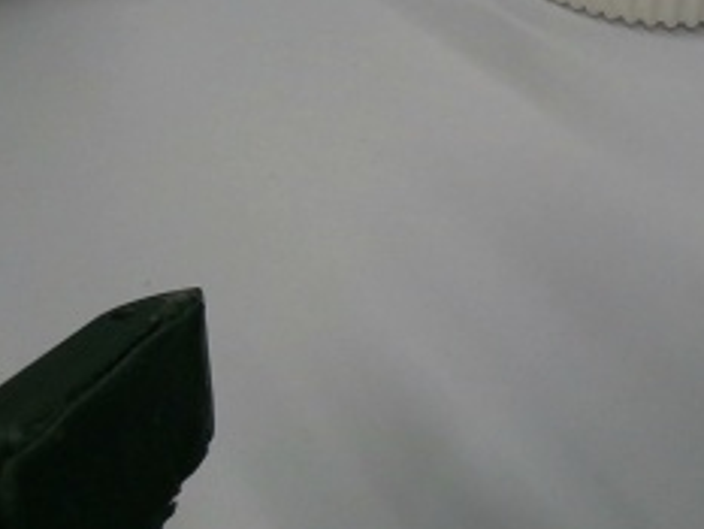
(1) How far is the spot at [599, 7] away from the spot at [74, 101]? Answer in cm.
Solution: 20.7 centimeters or so.
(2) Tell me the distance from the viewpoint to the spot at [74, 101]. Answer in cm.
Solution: Roughly 28.1 centimeters.
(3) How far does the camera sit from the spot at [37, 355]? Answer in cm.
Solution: Around 20.2 centimeters.
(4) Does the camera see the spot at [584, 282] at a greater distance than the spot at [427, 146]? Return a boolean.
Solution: false
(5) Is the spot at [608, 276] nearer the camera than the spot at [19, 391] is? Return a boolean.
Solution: false
